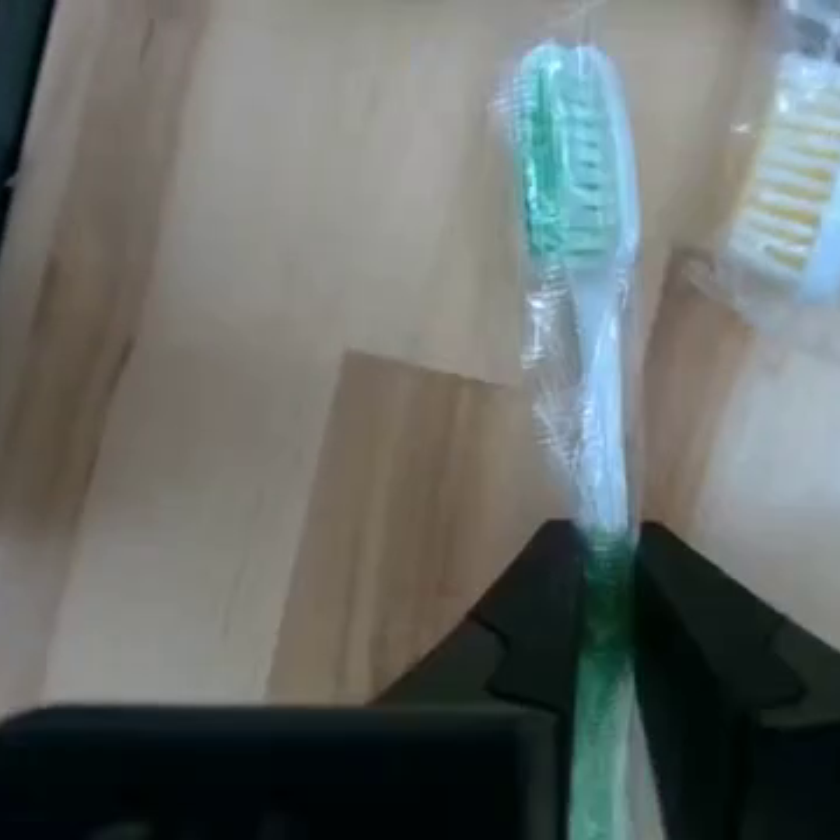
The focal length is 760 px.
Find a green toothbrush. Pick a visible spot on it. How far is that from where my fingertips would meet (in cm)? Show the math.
Where the fingertips would meet: pixel (606, 553), depth ≈ 10.9 cm
Green toothbrush: pixel (570, 127), depth ≈ 8.5 cm
Ahead = object depth - fingertip depth = 8.5 - 10.9 = -2.4 cm
Right of the fingertips ≈ -0.6 cm
Down from the fingertips ≈ -5.2 cm
Straight-line distance = √(ahead² + right² + down²) = √((-2.4)² + (-0.6)² + (-5.2)²) = 5.8 cm
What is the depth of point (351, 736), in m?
0.04
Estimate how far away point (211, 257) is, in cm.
8.7
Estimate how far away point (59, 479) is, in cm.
8.8
